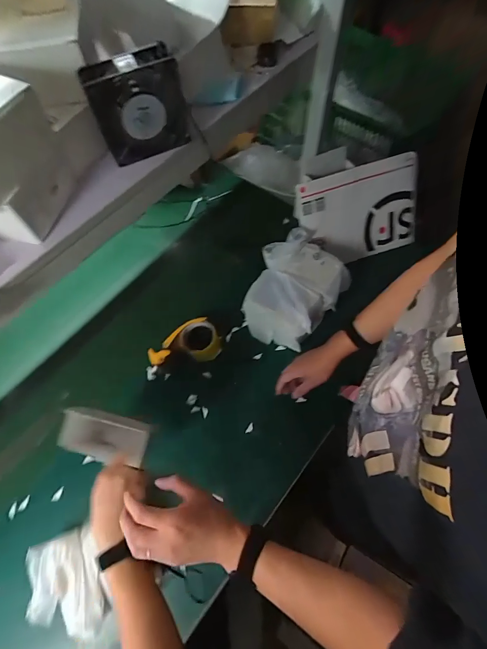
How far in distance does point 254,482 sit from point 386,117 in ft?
5.073

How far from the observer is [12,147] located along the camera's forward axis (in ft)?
1.265

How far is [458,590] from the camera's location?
25.8cm

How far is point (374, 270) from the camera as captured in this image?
983mm

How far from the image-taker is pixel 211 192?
1.093m

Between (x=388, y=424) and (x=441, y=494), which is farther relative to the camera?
(x=388, y=424)

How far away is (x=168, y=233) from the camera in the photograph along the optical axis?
3.563 feet

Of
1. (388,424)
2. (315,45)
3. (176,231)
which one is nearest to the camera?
(388,424)

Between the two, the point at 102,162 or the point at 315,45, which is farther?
the point at 315,45

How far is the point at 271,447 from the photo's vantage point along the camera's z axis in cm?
90.1

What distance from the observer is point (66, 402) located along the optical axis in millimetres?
824

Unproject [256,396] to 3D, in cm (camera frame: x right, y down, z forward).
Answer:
(3.5, 19.4, 92.2)

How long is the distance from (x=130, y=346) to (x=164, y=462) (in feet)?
1.000

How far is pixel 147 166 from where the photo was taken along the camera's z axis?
20.66 inches

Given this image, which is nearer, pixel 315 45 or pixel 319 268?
pixel 315 45

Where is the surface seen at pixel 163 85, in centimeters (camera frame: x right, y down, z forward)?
(-10.5, -31.2, 44.5)

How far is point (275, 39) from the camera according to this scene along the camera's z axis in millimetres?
617

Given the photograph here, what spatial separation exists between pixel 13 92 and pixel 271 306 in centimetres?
56.9

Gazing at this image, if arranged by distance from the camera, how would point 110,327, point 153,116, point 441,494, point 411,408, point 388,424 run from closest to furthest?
point 441,494
point 411,408
point 388,424
point 153,116
point 110,327

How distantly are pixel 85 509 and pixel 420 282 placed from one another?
781mm

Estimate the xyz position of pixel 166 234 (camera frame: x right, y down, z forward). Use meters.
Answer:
(-0.246, -0.288, 1.087)

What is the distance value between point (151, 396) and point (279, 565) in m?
0.555

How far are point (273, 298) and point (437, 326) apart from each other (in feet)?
1.515
